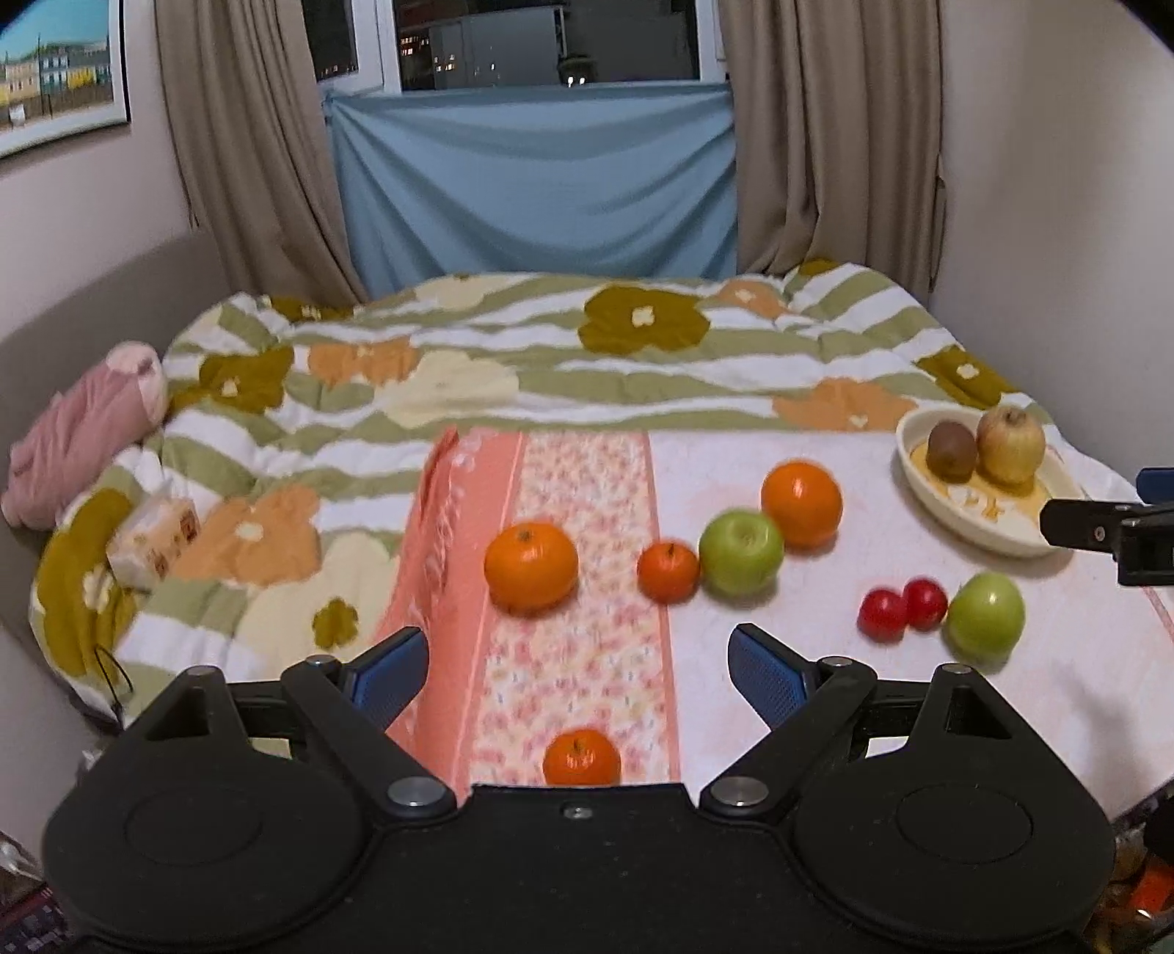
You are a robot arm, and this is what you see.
Prompt: Assuming they are the same real size, which would fill less of this camera's frame, the tissue pack seen at <155, 540> or the small tangerine seen at <666, 571>?
1. the tissue pack
2. the small tangerine
Response: 1. the tissue pack

Prompt: To push the small tangerine seen at <666, 571> away from the yellow apple seen at <1011, 446>, should I put my hand on the left or right side of the small tangerine seen at <666, 571>, as seen from the camera?
1. right
2. left
Response: 1. right

Prompt: Would 'it's to the left of the small tangerine seen at <666, 571>' be a correct hint for locating the yellow apple seen at <1011, 446> in this photo?
1. no
2. yes
Response: 1. no

Prompt: With view-space z negative in front of the camera, would the small tangerine seen at <666, 571> or the tissue pack seen at <155, 540> have a z of greater magnitude? Choose the small tangerine seen at <666, 571> or the tissue pack seen at <155, 540>.
1. the tissue pack
2. the small tangerine
Response: 1. the tissue pack

Prompt: From the camera's view, which side of the tissue pack seen at <155, 540> should I push, right or left, to slide it away from the kiwi seen at <952, 450>?
1. left
2. right
Response: 2. right

